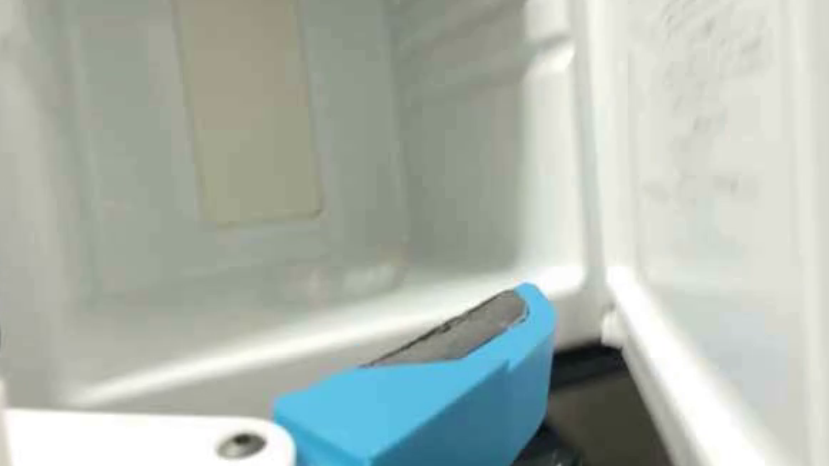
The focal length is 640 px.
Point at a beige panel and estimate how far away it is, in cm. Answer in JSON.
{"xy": [247, 93], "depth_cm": 53.7}
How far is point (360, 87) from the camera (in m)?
0.573
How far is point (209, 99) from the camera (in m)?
0.528
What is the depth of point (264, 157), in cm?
54.9
